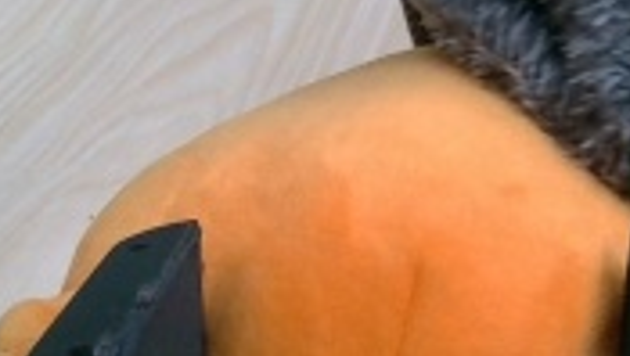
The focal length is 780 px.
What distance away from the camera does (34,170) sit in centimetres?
24.8

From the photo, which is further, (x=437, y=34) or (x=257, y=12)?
(x=257, y=12)

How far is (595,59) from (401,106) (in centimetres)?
3.3

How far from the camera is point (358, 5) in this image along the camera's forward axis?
0.329 m

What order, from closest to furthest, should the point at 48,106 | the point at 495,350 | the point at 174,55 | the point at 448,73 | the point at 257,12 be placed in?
the point at 495,350 < the point at 448,73 < the point at 48,106 < the point at 174,55 < the point at 257,12

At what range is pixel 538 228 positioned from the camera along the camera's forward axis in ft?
0.294

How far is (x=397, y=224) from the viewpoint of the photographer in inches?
3.48

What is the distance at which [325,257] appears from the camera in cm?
8.9

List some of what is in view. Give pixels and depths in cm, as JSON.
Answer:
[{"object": "plush", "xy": [412, 228], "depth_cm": 8.8}]

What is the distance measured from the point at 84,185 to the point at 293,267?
6.69 inches

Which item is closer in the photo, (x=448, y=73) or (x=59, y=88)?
(x=448, y=73)

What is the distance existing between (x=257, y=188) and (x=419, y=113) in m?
0.022

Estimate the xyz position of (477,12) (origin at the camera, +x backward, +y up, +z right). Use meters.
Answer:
(-0.110, 0.023, 0.023)

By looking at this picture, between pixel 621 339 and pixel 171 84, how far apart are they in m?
0.219

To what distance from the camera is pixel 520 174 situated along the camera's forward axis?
0.306 ft

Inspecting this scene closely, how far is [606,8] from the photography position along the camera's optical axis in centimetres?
11.2

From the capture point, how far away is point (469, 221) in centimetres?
8.9

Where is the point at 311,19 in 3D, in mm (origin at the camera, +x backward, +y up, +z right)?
(-318, 63, -1)
